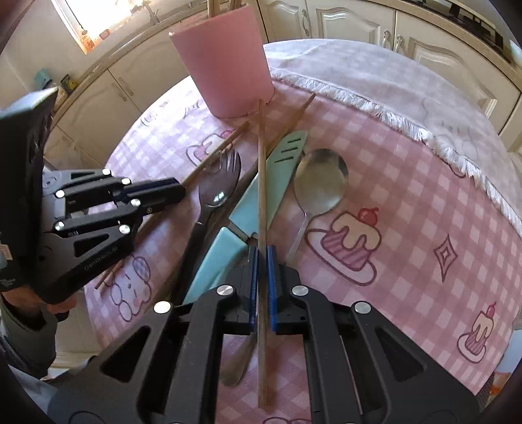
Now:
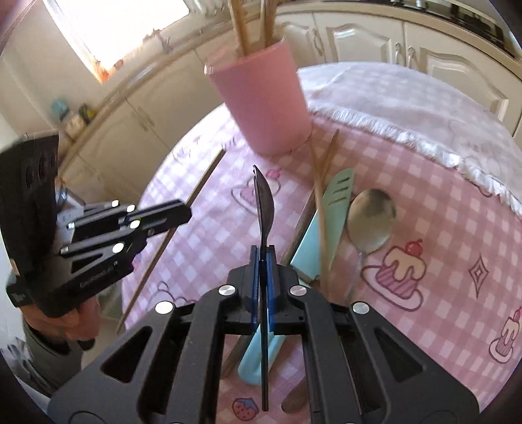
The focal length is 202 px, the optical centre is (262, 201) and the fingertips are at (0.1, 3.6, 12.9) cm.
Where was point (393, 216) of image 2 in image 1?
[347, 180]
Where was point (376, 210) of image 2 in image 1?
[327, 173]
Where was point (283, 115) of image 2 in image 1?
[241, 78]
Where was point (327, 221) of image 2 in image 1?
[269, 177]
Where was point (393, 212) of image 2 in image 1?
[344, 175]
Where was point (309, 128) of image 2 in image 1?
[271, 92]
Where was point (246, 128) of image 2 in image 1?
[206, 92]
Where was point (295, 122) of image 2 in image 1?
[256, 86]
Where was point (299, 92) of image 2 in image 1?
[262, 57]
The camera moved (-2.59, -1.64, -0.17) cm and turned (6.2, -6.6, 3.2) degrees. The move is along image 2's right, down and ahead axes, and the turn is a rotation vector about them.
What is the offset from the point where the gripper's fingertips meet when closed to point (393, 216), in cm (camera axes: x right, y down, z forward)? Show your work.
Match in image 1: (347, 180)
Lens distortion: too large to triangulate
Depth by eye: about 12.6 cm
Right of the camera: about 9.7 cm
Down from the camera: about 1.1 cm
Offset = (right, down, depth) - fingertips = (9.7, 1.1, 12.6) - (0.1, 3.6, 12.9) = (9.6, -2.5, -0.3) cm
Would the fingertips close on that exact spot? no
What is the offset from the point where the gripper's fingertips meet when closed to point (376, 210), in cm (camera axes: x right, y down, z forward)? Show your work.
Match in image 1: (327, 173)
Lens distortion: too large to triangulate
Depth by eye: about 13.2 cm
Right of the camera: about 8.3 cm
Down from the camera: about 0.7 cm
Offset = (right, down, depth) - fingertips = (8.3, 0.7, 13.2) - (0.1, 3.6, 12.9) = (8.2, -2.9, 0.3) cm
Would the fingertips close on that exact spot? no
